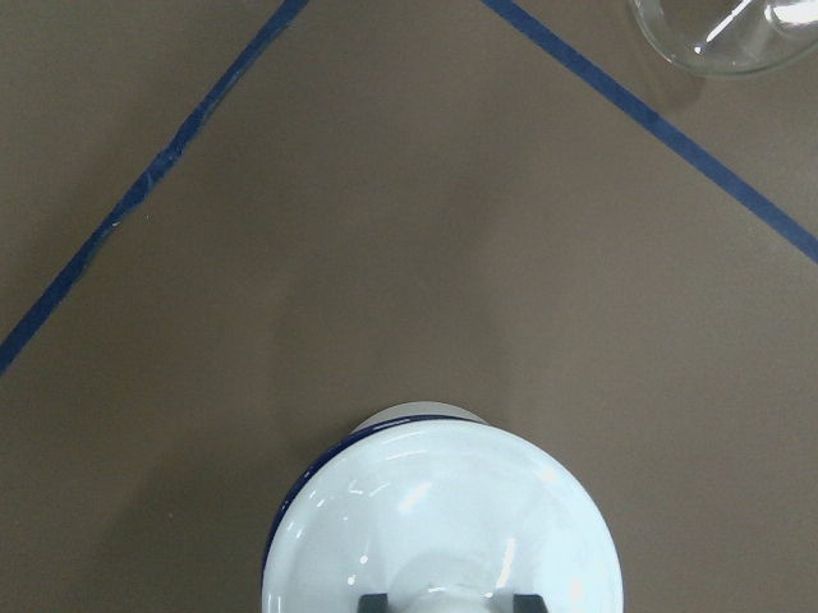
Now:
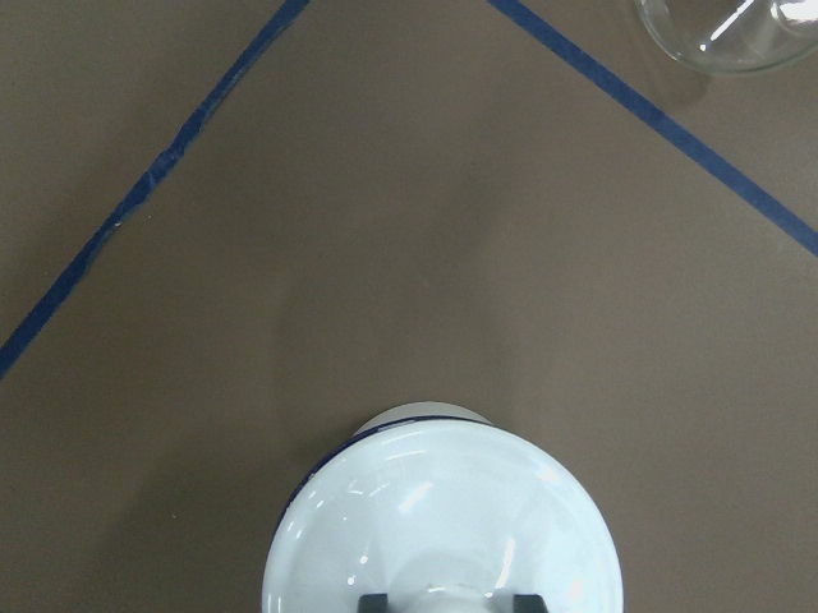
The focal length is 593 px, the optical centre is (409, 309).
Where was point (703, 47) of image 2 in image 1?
[698, 50]
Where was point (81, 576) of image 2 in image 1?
[78, 576]
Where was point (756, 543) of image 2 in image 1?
[750, 542]
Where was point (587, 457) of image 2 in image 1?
[583, 457]
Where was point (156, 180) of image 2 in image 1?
[154, 180]
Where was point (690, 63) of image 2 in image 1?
[685, 65]
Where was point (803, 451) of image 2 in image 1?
[797, 450]
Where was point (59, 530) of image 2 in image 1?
[56, 530]
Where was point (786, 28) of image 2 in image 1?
[780, 31]
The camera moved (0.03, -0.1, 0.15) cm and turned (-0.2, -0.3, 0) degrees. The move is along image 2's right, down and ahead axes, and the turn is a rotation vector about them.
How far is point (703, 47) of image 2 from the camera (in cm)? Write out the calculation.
In image 1: (698, 50)
Lens distortion: small
With the camera's turn undone = (698, 50) rotated by (0.2, 0.3, 0) degrees = (702, 47)
Parallax in x = 702 - 703 = -1 px, too small to triangulate
Estimated depth ≈ 29.7 cm
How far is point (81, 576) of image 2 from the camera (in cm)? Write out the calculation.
In image 1: (78, 576)
Lens distortion: small
With the camera's turn undone = (78, 576) rotated by (0.2, 0.3, 0) degrees = (83, 573)
Parallax in y = 573 - 576 = -3 px, too small to triangulate
Estimated depth ≈ 29.0 cm
